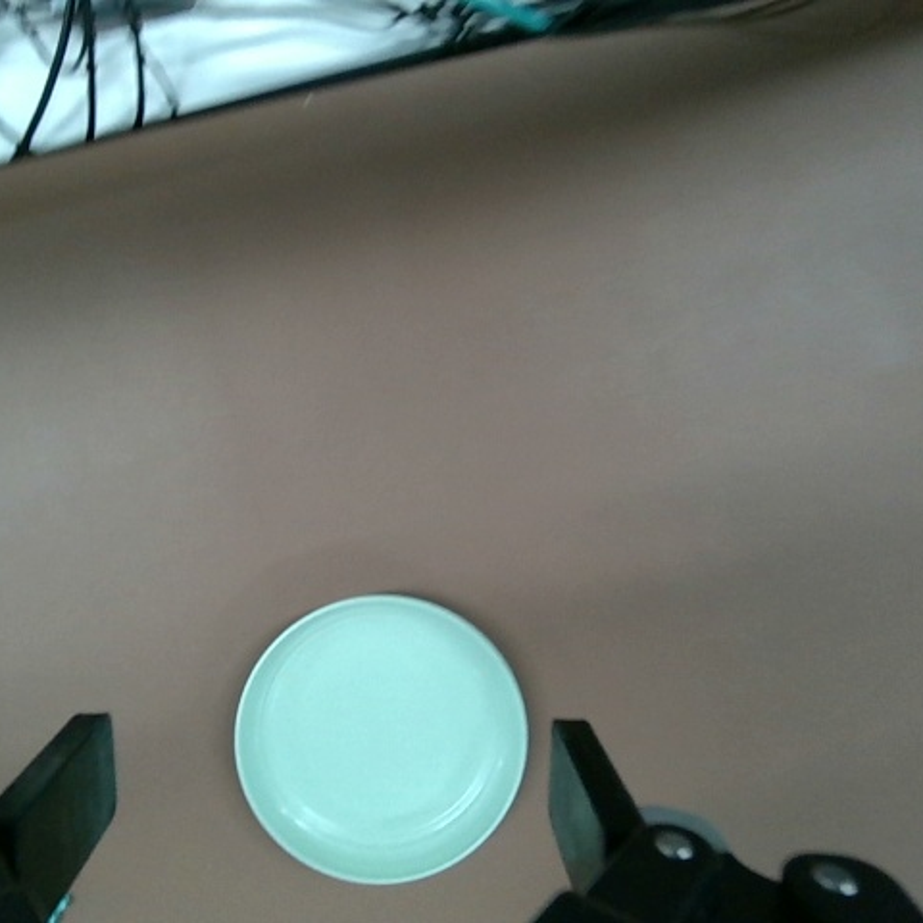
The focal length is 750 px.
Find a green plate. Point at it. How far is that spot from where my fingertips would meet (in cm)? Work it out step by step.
Where the fingertips would meet: at (338, 735), depth ~ 16.4 cm
Green plate: at (379, 741), depth ~ 52.4 cm
Forward = object depth - fingertip depth = 52.4 - 16.4 = 36.0 cm
Right of the fingertips ~ 0.5 cm
Down from the fingertips ~ 13.5 cm
Distance = sqrt(forward**2 + right**2 + down**2) = sqrt(36.0**2 + 0.5**2 + 13.5**2) = 38.5 cm
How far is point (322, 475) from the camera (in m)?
0.526
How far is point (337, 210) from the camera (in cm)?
52.3
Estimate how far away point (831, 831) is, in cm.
52.8
